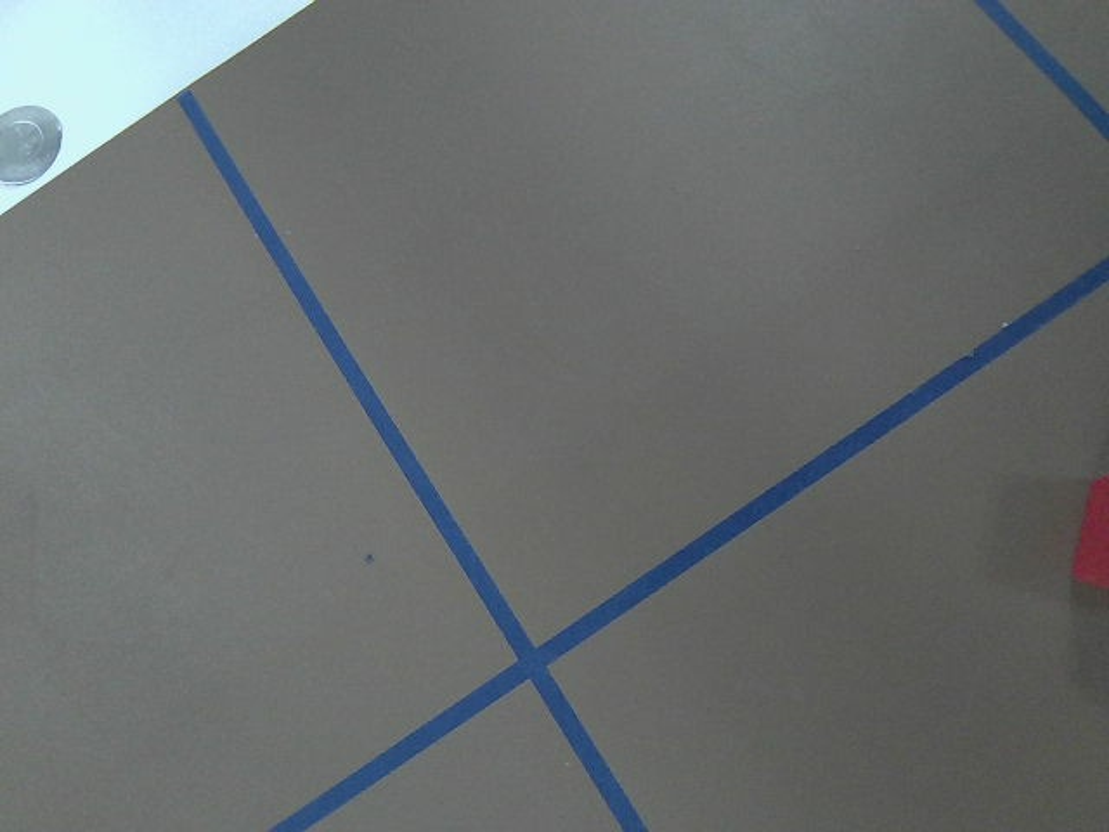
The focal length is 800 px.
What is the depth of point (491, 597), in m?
0.41
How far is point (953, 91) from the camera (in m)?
0.43
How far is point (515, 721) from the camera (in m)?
0.40
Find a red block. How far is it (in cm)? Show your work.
Location: (1092, 559)
Edges: (1090, 489), (1090, 583)
Apparent span = 583 − 489 = 94 px
Actual span ≈ 4.5 cm
Distance = focal length × actual span ÷ apparent span = 800 × 4.5 ÷ 94 = 38.3 cm
